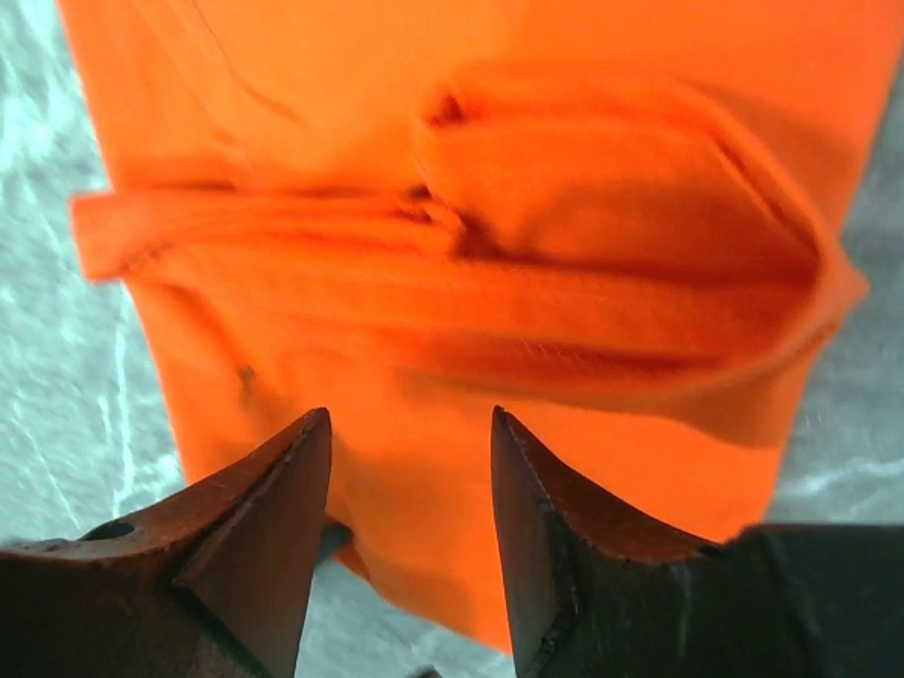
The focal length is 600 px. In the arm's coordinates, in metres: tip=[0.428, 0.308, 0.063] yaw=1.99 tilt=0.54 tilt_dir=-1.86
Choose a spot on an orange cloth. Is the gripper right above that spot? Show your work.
Orange cloth: pixel (406, 209)
Where the gripper would land: (443, 380)
Gap right in the picture ≈ -0.009 m
Gap up in the picture ≈ 0.048 m
Picture right, in the arm's axes = (cos(yaw), sin(yaw)) = (cos(1.99), sin(1.99)) = (-0.407, 0.913)
Picture up, in the arm's axes = (-sin(yaw), cos(yaw)) = (-0.913, -0.407)
Move = gap right * picture right + gap up * picture up = -0.009 * (-0.407, 0.913) + 0.048 * (-0.913, -0.407) = (-0.040, -0.028) m
Goal = tip + move = (0.428, 0.308) + (-0.040, -0.028) = (0.388, 0.280) m
Distance to move = sqrt((-0.040)^2 + (-0.028)^2) = 0.049 m
Lined up (within 0.02 m)? 0.049 >= 0.02, so no
